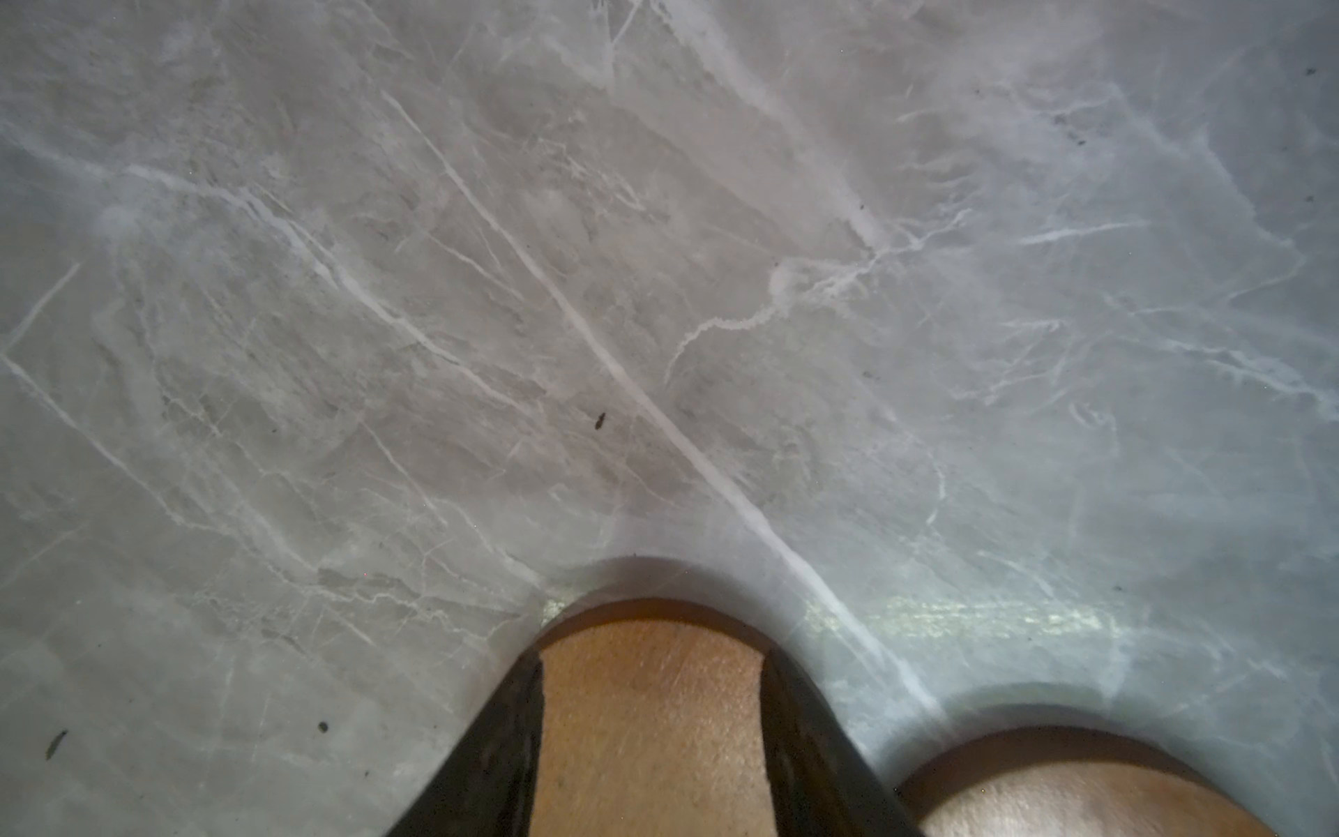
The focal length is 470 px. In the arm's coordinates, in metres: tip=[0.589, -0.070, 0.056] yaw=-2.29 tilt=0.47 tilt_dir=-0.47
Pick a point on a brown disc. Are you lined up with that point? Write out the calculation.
Brown disc: at (653, 723)
Spot straight below the gripper: (662, 620)
Offset right in the image ≈ -0.002 m
Offset up in the image ≈ -0.026 m
Image right, in the arm's axes = (cos(yaw), sin(yaw)) = (cos(-2.29), sin(-2.29)) = (-0.659, -0.752)
Image up, in the arm's axes = (-sin(yaw), cos(yaw)) = (0.752, -0.659)
Move = offset right × image right + offset up × image up = -0.002 × (-0.659, -0.752) + (-0.026) × (0.752, -0.659) = (-0.018, 0.019) m
Target = tip + move = (0.589, -0.070) + (-0.018, 0.019) = (0.571, -0.051) m
Length of the move = √((-0.018)² + 0.019²) = 0.026 m
Lined up (within 0.02 m)? 0.026 ≥ 0.02, so no
